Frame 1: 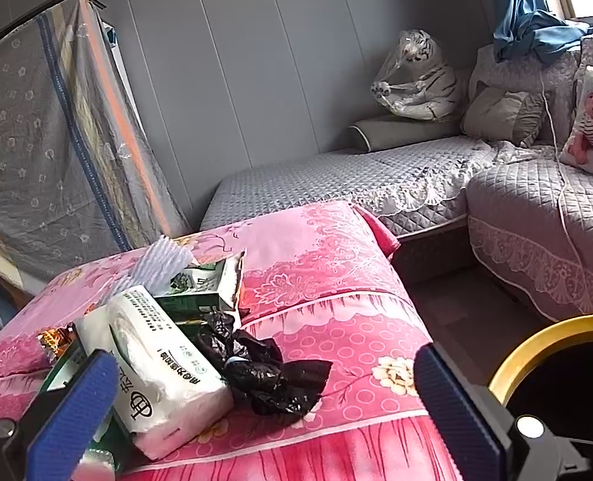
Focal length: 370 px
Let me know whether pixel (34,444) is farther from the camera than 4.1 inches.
No

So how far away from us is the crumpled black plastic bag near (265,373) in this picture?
Approximately 10.7 inches

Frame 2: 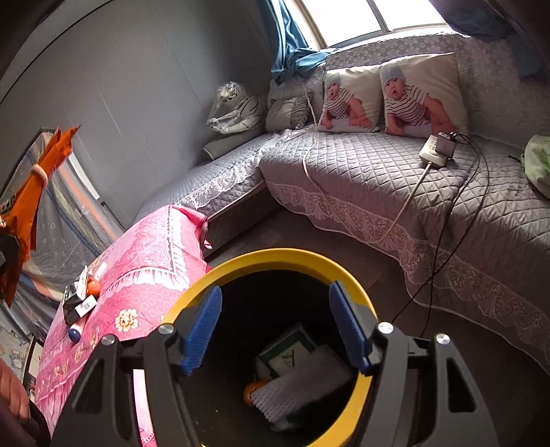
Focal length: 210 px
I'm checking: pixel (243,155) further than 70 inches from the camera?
No

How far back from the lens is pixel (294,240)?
Approximately 43.8 inches

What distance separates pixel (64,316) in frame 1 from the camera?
Approximately 21.3 inches

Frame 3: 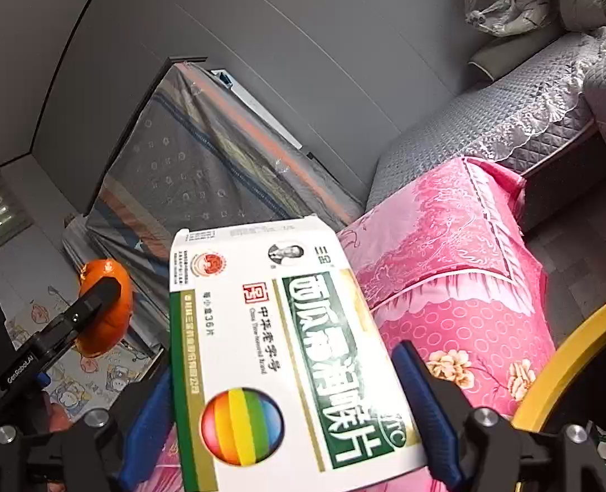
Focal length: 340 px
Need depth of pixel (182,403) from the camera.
Approximately 3.3 inches

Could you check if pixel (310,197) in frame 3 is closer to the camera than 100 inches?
Yes

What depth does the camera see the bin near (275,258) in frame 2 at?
Approximately 10.3 inches

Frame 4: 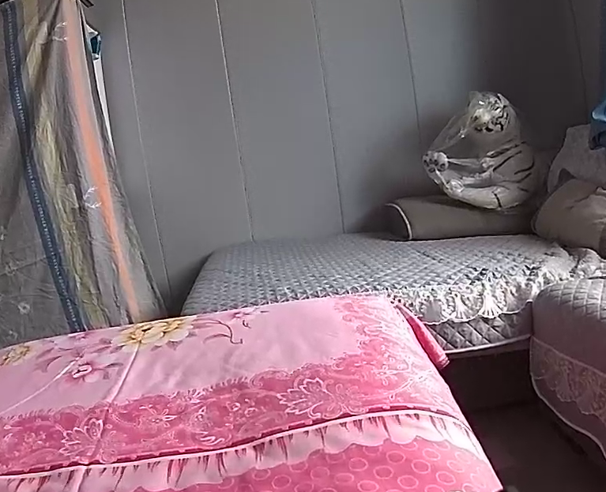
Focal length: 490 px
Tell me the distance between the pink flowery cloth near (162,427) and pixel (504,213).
Approximately 69.8 inches

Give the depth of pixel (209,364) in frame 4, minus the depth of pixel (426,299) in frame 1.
-27.8 inches

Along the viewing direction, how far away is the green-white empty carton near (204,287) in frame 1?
Approximately 15.9 inches

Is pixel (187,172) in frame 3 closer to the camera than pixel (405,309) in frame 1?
No

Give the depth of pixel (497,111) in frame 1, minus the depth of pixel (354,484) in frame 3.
53.5 inches

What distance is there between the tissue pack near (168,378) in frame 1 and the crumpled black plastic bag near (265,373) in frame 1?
Approximately 2.9 inches

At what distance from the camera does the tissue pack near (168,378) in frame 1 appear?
Approximately 9.7 inches

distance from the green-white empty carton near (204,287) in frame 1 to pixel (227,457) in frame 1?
Approximately 8.2 inches

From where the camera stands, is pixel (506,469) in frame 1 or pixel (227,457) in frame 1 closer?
Pixel (506,469) in frame 1

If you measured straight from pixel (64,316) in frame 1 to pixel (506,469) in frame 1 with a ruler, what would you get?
Approximately 26.2 inches

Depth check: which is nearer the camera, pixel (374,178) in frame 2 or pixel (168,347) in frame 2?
Pixel (168,347) in frame 2

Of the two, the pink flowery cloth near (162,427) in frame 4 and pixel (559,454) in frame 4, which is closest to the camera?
The pink flowery cloth near (162,427) in frame 4

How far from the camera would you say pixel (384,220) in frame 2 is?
Approximately 19.5 inches

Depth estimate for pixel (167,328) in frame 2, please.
Approximately 2.9 inches

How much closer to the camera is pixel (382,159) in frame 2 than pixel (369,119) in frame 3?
53.8 inches

